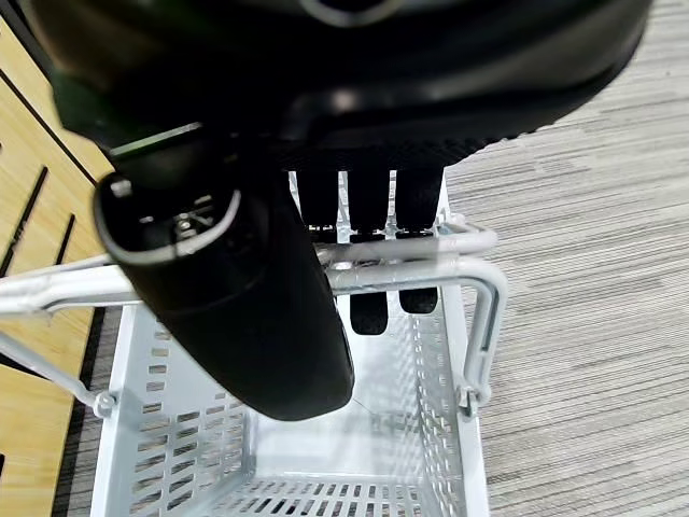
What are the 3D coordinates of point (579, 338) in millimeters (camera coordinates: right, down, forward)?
(457, 135, 631)

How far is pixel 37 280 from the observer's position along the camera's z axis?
0.102m

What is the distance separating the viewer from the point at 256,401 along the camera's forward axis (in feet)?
0.278

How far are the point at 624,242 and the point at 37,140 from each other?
1223mm

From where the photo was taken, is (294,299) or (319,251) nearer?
(294,299)

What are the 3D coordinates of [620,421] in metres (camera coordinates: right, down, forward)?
(0.473, 0.260, 0.552)

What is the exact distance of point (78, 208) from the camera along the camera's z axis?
0.675 m

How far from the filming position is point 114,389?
229mm

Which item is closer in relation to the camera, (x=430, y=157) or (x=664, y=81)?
(x=430, y=157)

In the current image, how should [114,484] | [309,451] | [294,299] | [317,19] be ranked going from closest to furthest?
[317,19], [294,299], [114,484], [309,451]

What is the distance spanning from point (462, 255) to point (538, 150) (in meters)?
1.028

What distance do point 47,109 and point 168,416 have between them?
2.368 feet

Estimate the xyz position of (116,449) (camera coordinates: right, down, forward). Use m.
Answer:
(-0.152, 0.121, 0.218)

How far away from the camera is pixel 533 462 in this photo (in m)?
0.534

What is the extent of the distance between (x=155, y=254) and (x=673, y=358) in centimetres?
85.2

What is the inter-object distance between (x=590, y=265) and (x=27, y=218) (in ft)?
3.571

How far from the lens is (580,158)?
0.885 meters

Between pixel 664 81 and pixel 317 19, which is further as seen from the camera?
pixel 664 81

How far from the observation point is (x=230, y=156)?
5.7 centimetres

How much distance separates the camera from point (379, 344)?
1.461 ft

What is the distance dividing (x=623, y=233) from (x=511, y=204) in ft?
0.805

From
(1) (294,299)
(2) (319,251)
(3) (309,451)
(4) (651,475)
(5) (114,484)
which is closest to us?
(1) (294,299)

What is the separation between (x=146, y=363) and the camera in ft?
0.826
